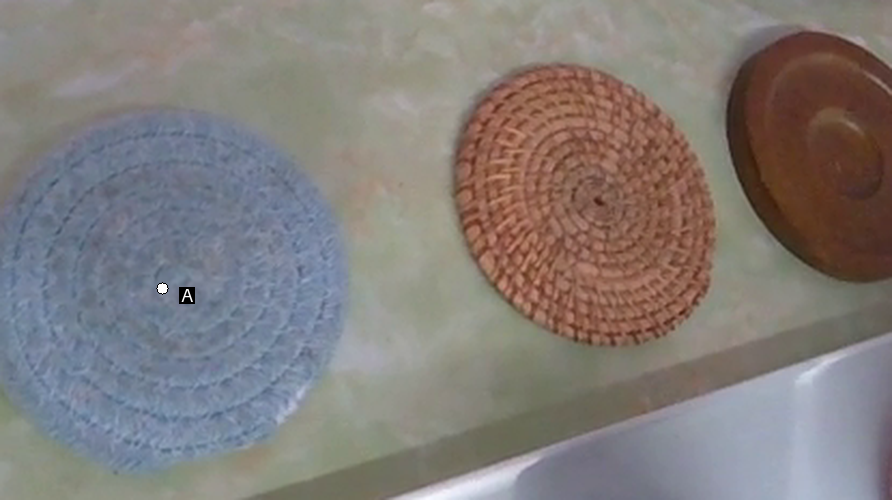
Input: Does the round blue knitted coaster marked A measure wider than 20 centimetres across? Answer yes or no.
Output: No.
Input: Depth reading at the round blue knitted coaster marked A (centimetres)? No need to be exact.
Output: ~25 centimetres.
